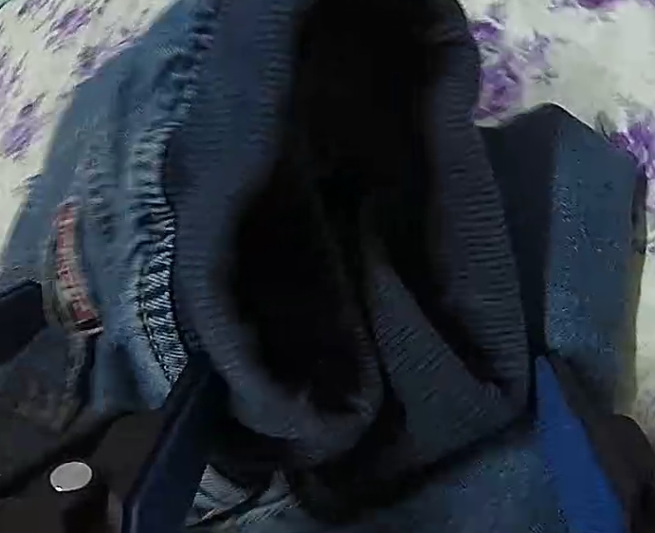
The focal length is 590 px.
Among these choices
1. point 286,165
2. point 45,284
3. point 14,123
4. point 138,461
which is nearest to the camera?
point 138,461

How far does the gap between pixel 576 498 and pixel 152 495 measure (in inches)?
2.52

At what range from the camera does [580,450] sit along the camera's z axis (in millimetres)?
84

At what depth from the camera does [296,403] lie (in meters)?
0.105

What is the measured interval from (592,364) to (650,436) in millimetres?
24

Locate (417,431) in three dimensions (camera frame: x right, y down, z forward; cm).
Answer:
(1.8, 3.3, 11.4)

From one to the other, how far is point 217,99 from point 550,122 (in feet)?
0.265

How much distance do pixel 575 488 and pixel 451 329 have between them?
43 millimetres

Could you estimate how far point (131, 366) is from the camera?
122mm

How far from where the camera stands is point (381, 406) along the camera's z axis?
11.3cm

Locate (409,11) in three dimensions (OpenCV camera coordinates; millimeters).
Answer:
(16, -51, 109)

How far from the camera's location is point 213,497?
120 millimetres

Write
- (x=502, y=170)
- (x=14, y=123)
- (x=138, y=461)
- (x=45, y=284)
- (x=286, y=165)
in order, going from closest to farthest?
(x=138, y=461)
(x=286, y=165)
(x=502, y=170)
(x=45, y=284)
(x=14, y=123)

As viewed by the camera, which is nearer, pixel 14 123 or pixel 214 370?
pixel 214 370

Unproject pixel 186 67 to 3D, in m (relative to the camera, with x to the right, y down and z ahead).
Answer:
(-0.029, -0.039, 0.111)

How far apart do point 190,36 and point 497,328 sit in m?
0.087

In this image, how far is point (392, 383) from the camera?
11.2 cm

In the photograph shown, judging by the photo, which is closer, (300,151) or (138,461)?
(138,461)

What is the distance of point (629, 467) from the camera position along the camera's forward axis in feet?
0.245

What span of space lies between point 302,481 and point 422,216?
60 millimetres

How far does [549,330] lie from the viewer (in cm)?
11.8

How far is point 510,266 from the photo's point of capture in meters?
0.115

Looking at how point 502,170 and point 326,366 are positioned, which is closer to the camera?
point 326,366
